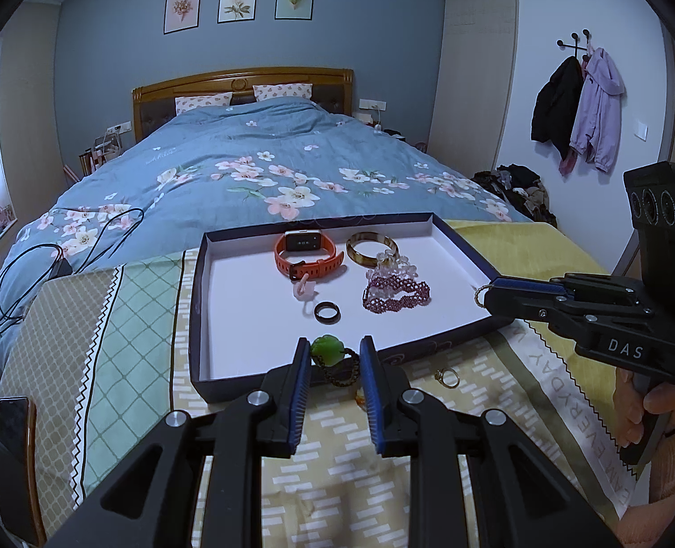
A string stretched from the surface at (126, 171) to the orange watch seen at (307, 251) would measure 1015 mm.
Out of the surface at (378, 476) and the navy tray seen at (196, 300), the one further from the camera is the navy tray seen at (196, 300).
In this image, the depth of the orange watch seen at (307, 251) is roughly 314 mm.
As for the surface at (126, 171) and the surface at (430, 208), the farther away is the surface at (126, 171).
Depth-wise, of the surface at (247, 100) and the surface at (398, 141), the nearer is the surface at (398, 141).
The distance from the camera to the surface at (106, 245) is 471 mm.
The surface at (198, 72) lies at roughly 1504 mm from the camera.
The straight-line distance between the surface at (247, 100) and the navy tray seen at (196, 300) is 2030 mm.
